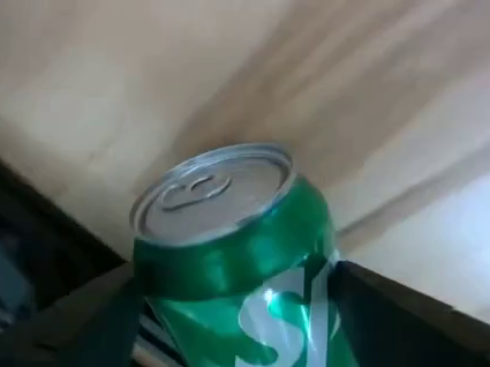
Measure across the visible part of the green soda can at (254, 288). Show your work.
Physical span ≈ 5.0 cm
Edge pixels: (154, 310), (329, 273)
Apparent span = √((329 - 154)² + (310 - 273)²) = 179 px
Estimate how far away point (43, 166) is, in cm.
15.4
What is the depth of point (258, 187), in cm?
10.6
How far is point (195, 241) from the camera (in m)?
0.10
